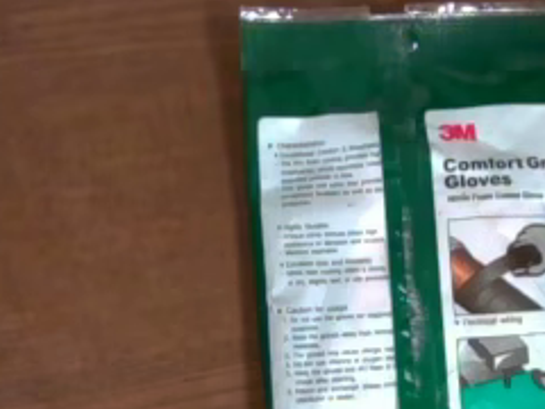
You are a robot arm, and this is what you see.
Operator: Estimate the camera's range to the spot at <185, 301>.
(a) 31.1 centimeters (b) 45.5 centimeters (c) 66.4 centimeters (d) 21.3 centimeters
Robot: a
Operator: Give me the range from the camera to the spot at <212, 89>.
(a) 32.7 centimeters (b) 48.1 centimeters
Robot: a
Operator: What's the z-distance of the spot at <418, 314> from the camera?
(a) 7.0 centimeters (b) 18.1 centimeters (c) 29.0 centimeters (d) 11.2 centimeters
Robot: c
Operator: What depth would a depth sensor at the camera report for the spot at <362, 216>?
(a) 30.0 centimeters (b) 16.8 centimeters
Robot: a
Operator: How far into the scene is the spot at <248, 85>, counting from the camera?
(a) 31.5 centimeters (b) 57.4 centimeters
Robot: a
